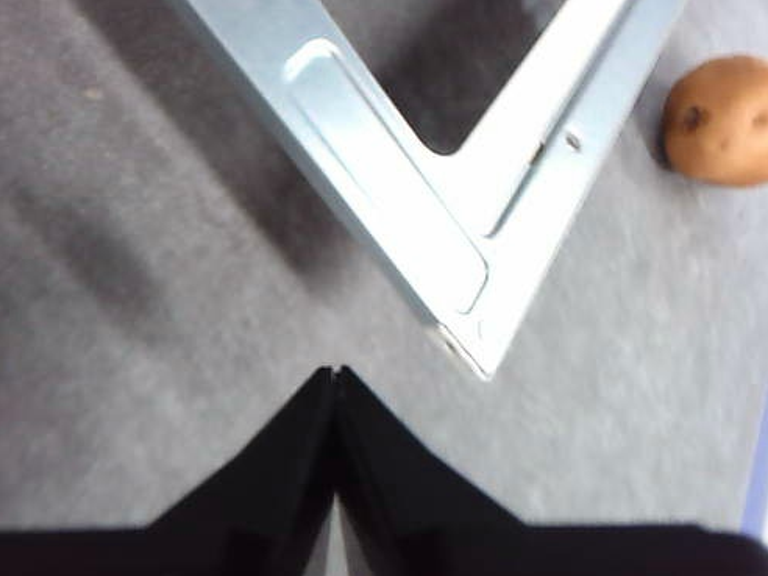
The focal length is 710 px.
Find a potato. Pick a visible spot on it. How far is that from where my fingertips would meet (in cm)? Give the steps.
Where the fingertips would meet: at (339, 417), depth ≈ 12.3 cm
Potato: at (739, 119), depth ≈ 32.2 cm
Ahead = object depth - fingertip depth = 32.2 - 12.3 = 19.9 cm
Right of the fingertips ≈ 18.2 cm
Down from the fingertips ≈ -8.8 cm
Distance = √(ahead² + right² + down²) = √(19.9² + 18.2² + (-8.8)²) = 28.4 cm
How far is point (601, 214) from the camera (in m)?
0.312
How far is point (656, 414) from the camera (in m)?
0.314
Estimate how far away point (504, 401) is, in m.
0.248
